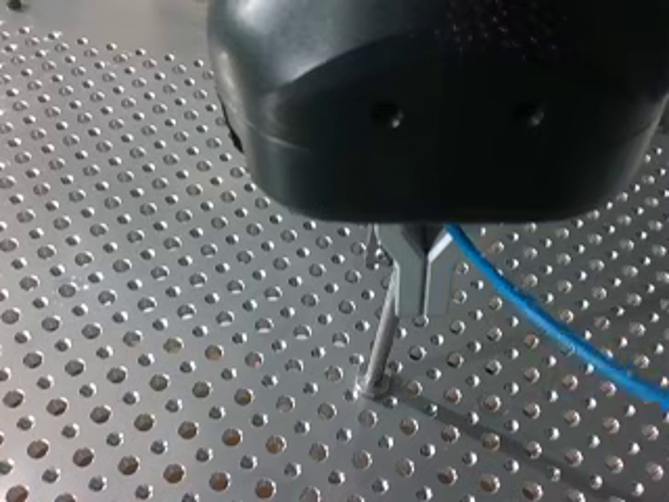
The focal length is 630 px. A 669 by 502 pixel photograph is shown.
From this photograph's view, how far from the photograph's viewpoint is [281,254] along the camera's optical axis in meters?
0.36

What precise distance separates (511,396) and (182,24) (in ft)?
1.13

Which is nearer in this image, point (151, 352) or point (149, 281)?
point (151, 352)

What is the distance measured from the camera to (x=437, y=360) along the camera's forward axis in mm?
322

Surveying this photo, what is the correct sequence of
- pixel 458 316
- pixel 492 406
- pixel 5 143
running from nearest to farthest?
1. pixel 492 406
2. pixel 458 316
3. pixel 5 143

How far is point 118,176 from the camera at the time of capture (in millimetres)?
382

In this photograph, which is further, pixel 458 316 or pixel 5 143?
pixel 5 143

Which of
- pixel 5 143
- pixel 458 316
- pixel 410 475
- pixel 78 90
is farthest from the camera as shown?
pixel 78 90

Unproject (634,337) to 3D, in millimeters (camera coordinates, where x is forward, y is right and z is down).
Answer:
(339, 164, 48)

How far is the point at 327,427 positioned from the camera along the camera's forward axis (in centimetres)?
29.8

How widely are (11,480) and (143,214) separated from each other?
0.498 ft

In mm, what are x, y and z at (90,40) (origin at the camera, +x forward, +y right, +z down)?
(449, -164, -142)

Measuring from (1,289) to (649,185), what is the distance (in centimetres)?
38.7

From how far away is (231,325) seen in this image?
327 millimetres

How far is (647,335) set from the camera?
339mm

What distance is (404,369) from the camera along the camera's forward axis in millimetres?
318

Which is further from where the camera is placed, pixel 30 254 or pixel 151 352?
pixel 30 254

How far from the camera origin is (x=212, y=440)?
29.1 centimetres

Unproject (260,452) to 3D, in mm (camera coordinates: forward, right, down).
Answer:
(289, -34, 92)

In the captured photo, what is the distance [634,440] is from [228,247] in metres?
0.23

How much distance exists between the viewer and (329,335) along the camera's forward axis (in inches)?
12.87

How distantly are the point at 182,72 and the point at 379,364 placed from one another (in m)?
0.26

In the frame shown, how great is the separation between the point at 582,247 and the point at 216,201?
218mm
